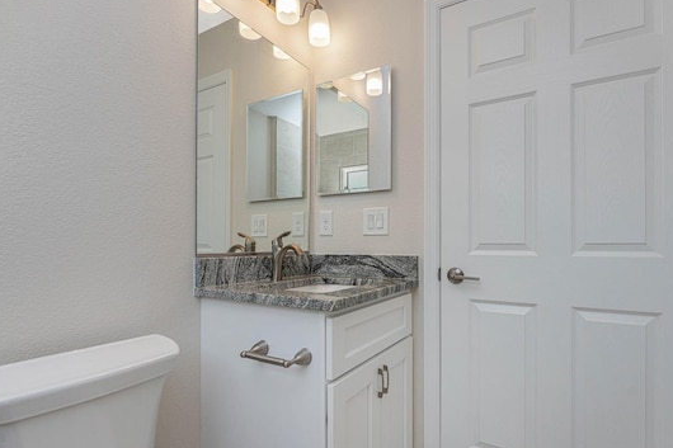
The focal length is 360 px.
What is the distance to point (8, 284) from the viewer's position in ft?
2.85

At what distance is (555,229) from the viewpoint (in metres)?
1.26

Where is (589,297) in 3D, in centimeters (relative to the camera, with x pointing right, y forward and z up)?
(89, 120, -26)

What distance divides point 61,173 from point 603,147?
166 centimetres

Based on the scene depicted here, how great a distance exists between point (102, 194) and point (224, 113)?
567 mm

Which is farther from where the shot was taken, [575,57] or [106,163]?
[575,57]

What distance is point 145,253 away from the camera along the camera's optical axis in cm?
113

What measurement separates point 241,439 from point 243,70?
1397 millimetres

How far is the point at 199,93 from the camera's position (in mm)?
1314

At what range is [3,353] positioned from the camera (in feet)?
2.80

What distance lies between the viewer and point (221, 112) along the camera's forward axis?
1.41 meters

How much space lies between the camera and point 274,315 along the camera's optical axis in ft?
3.61

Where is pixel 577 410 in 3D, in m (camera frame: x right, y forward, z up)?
(0.86, 1.20, -0.66)

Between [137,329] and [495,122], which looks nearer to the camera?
[137,329]

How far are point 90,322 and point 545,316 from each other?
1.47 m

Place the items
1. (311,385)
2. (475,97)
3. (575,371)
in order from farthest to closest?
(475,97) → (575,371) → (311,385)

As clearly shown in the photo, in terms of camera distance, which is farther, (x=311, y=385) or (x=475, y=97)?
(x=475, y=97)

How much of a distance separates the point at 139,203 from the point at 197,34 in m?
0.65

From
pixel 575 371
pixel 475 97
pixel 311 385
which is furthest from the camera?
pixel 475 97

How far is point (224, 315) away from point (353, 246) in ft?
2.32

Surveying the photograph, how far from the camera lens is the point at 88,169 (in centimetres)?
101

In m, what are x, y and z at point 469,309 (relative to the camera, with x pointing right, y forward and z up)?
(0.54, 1.42, -0.35)

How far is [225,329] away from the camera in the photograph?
48.1 inches
